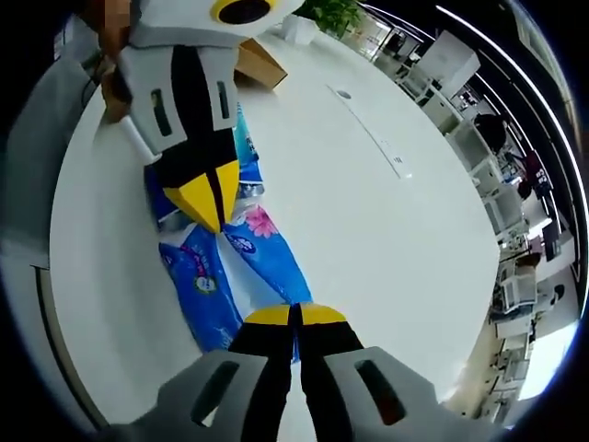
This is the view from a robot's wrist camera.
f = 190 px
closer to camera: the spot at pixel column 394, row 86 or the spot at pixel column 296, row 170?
the spot at pixel column 296, row 170
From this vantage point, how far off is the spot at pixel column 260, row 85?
31.0cm
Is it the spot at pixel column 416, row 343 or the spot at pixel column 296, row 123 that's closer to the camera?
the spot at pixel column 416, row 343
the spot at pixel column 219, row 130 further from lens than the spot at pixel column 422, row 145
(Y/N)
N
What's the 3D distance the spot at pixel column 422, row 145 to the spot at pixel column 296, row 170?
44.0cm
